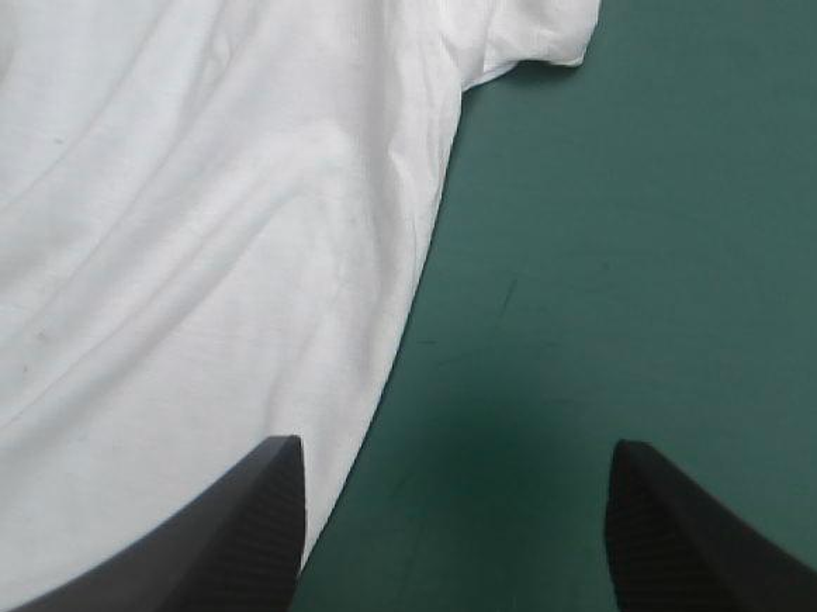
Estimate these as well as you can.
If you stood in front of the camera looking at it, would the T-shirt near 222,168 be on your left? no
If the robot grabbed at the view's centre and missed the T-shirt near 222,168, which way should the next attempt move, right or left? left
